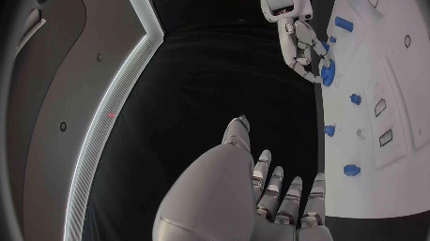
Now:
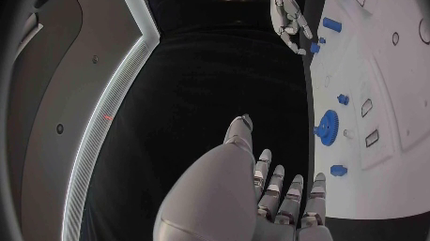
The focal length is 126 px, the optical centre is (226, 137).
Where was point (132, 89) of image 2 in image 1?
[136, 87]
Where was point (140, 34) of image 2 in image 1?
[144, 32]
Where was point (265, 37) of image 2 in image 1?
[269, 36]
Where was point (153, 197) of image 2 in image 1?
[158, 196]
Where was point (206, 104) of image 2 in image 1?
[211, 103]
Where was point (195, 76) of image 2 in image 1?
[200, 74]
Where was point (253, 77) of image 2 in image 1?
[258, 76]
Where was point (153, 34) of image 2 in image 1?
[157, 32]
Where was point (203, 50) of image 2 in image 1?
[208, 48]
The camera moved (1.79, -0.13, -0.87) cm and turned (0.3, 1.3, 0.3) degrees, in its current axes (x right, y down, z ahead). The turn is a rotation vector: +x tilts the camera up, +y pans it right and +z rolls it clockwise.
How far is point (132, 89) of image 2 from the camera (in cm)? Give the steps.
Match in image 1: (136, 87)
Lens distortion: too large to triangulate
Estimated depth ≈ 101.6 cm
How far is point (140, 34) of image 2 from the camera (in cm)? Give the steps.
Match in image 1: (144, 32)
Lens distortion: too large to triangulate
Estimated depth ≈ 104.0 cm
